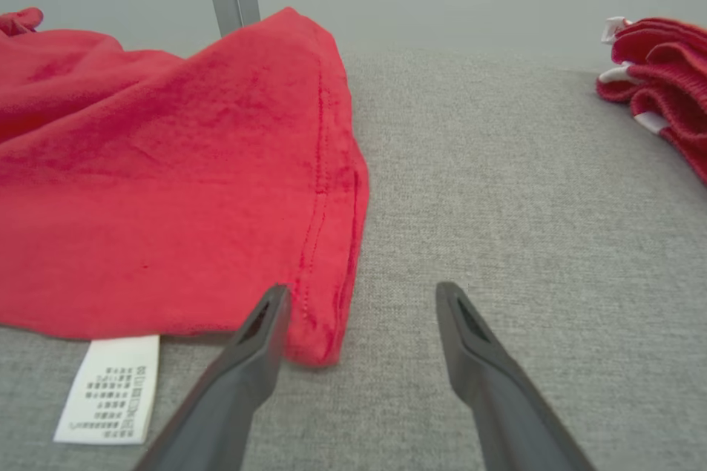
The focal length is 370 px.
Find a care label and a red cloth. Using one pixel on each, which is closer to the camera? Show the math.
Care label: pixel (107, 412), depth ≈ 10.8 cm
Red cloth: pixel (116, 186), depth ≈ 16.0 cm
Depths: 10.8 < 16.0
Answer: care label
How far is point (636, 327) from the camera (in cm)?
12.6
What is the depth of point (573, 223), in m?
0.155
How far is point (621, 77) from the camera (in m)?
0.220
